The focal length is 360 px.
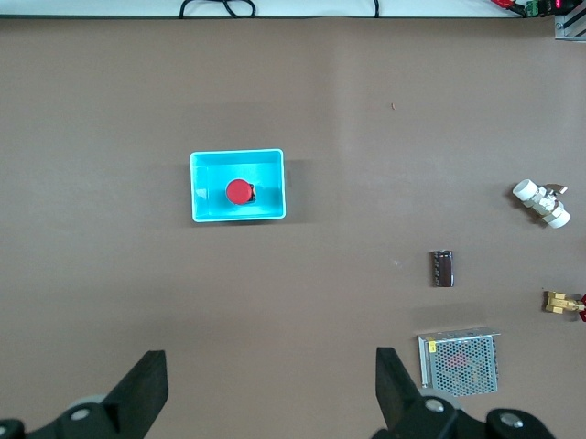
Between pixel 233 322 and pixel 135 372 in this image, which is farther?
pixel 233 322

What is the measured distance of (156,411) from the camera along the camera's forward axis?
5.39 inches

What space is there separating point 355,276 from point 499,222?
27.5 cm

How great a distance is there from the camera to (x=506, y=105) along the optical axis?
2.056 ft

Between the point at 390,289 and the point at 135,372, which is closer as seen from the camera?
the point at 135,372

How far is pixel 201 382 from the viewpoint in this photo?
0.62 metres

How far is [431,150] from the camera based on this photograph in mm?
625

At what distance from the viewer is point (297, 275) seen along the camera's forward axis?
0.62 m

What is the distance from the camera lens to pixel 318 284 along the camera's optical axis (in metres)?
0.62

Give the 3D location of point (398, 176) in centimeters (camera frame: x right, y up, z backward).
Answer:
(18.1, 8.2, -62.4)

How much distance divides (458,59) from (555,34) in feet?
0.59

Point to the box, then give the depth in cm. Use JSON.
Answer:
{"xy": [205, 187], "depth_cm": 61.2}

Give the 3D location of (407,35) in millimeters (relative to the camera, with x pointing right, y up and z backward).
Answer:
(198, 333, -623)

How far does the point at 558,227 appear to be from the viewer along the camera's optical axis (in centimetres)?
62.0

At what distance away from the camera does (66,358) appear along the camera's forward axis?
0.61 meters

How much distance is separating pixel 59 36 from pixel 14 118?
16.3cm

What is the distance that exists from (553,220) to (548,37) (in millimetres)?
327

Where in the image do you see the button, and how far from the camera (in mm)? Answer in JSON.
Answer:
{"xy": [239, 190], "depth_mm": 542}
